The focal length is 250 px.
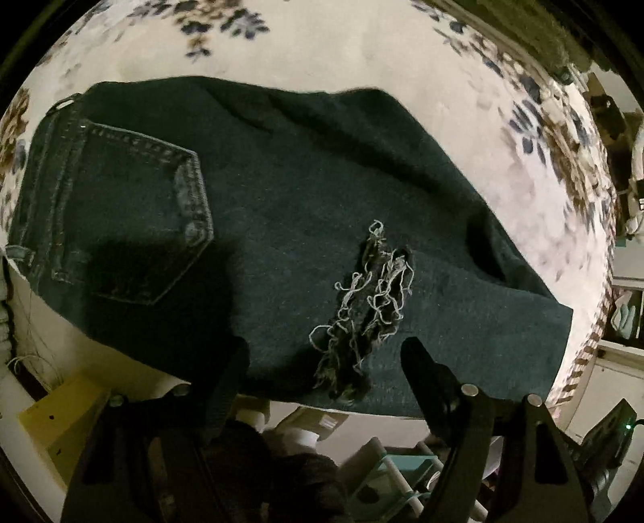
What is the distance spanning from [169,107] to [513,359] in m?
0.310

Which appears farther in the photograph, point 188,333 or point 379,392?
point 379,392

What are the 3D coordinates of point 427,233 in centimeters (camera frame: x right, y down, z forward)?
(6.1, -2.2, 13.5)

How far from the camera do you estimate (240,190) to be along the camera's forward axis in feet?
0.369

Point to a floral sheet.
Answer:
(331, 55)

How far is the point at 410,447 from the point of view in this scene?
0.662 m

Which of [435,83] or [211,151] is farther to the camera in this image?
[435,83]

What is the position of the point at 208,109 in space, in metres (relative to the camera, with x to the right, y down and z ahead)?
(-0.062, -0.088, 0.102)

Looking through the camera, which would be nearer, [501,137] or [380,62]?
[380,62]

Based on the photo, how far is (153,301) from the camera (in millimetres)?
108

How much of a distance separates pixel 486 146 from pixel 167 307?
240 mm

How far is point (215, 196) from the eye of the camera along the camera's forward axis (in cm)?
11.0

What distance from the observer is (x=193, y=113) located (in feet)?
0.328

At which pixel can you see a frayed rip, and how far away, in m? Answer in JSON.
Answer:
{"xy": [362, 305], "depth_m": 0.132}

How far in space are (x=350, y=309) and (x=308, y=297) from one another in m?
0.024

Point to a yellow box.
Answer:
(60,421)

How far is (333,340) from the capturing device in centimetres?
13.2

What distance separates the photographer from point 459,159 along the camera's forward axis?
0.459 feet

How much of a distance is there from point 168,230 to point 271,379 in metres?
0.096

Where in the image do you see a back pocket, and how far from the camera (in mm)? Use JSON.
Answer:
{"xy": [132, 208], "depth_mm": 100}

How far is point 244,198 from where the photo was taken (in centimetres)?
11.3
